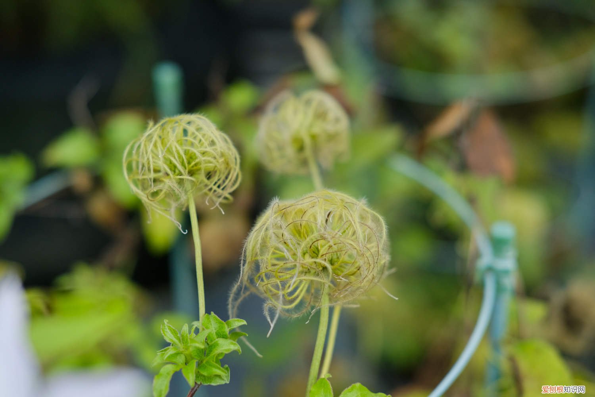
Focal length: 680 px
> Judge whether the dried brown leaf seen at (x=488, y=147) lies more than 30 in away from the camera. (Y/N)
N
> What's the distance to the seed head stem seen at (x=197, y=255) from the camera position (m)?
0.228 m
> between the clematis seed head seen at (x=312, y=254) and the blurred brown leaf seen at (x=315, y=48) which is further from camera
the blurred brown leaf
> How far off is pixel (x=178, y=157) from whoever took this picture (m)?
0.240 m
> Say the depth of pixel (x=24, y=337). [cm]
34.8 cm
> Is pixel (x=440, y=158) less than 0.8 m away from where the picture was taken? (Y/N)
Y
